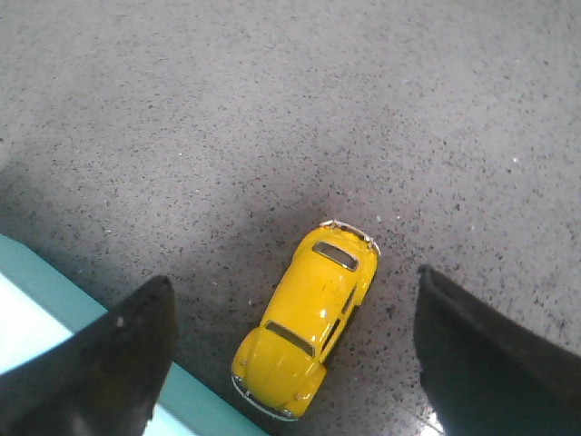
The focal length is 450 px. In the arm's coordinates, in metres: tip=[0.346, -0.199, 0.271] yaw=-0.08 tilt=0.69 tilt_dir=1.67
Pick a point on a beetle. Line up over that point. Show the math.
Beetle: at (309, 318)
Spot straight below the gripper: (314, 337)
Offset right in the image ≈ -0.003 m
Offset up in the image ≈ 0.010 m
Image right, in the arm's axes = (cos(yaw), sin(yaw)) = (cos(-0.08), sin(-0.08)) = (0.997, -0.080)
Image up, in the arm's axes = (-sin(yaw), cos(yaw)) = (0.080, 0.997)
Move = offset right × image right + offset up × image up = -0.003 × (0.997, -0.080) + 0.010 × (0.080, 0.997) = (-0.002, 0.010) m
New position = tip + move = (0.346, -0.199) + (-0.002, 0.010) = (0.344, -0.189) m
Length of the move = √((-0.002)² + 0.010²) = 0.010 m
Already lined up (within 0.02 m)? 0.010 < 0.02, so yes
